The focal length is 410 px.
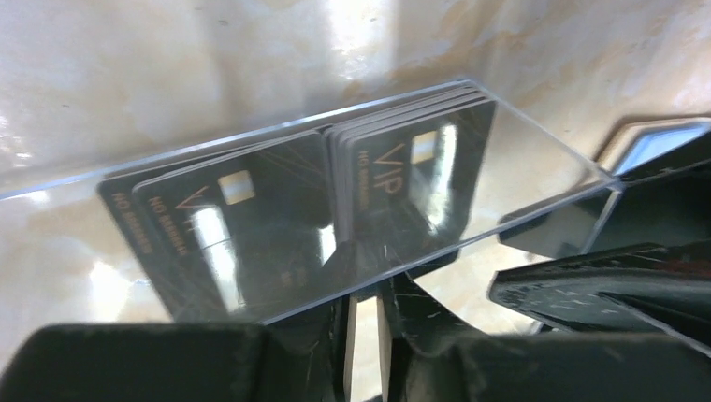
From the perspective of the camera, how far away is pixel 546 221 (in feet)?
0.46

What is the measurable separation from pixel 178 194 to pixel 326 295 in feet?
0.18

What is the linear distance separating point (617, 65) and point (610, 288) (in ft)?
0.36

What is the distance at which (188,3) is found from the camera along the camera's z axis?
9.1cm

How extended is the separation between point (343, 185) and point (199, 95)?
1.93 inches

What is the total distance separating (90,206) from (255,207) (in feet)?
0.15

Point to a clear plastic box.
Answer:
(541,167)

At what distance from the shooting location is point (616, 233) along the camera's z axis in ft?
0.45

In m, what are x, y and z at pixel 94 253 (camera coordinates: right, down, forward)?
(-0.079, 0.016, 0.123)

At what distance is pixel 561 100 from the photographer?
0.554 feet

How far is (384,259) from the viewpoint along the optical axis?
0.428 ft

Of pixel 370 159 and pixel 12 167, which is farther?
pixel 370 159

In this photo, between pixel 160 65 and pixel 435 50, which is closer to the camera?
pixel 160 65

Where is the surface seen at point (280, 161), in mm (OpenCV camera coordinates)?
(-22, -12, 122)

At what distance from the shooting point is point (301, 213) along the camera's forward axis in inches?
5.22

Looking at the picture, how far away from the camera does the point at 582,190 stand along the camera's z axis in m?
0.13

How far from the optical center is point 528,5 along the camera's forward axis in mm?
130
